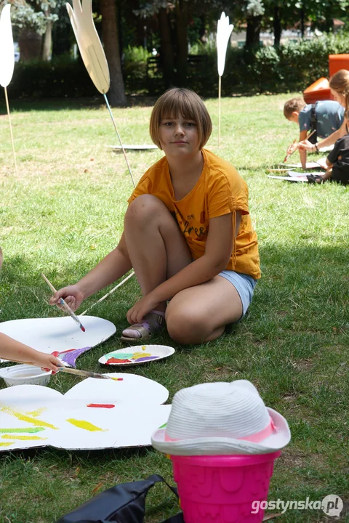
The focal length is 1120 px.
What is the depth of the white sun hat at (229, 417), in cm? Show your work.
Opposite edges: (151, 435), (290, 433)
Physical span ≈ 28.0 cm
Apparent span = √((290 − 151)² + (435 − 433)²) = 139 px
Depth = focal length × physical span ÷ apparent span = 1120 × 28.0 ÷ 139 = 225.6 cm
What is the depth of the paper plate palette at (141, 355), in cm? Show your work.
Opposite edges: (98, 360), (174, 349)
Physical span ≈ 30.7 cm
Apparent span = √((174 − 98)² + (360 − 349)²) = 77 px
Depth = focal length × physical span ÷ apparent span = 1120 × 30.7 ÷ 77 = 446.5 cm
